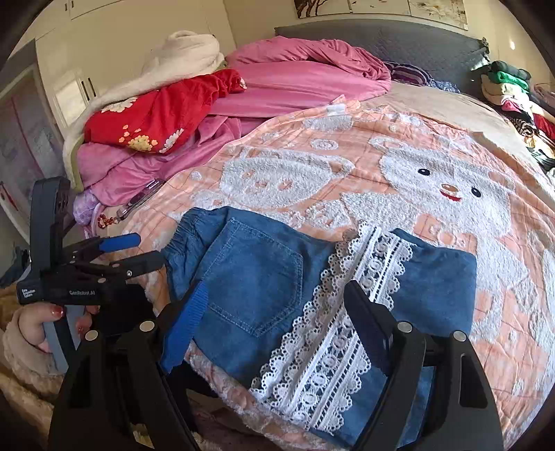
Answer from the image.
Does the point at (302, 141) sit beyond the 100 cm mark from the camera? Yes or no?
no
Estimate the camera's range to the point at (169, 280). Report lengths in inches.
8.7 in
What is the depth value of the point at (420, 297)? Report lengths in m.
0.154 m
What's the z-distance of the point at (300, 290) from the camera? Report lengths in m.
0.206 m
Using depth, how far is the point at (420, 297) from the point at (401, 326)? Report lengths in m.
0.123 m
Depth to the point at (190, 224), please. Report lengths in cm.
25.2 cm
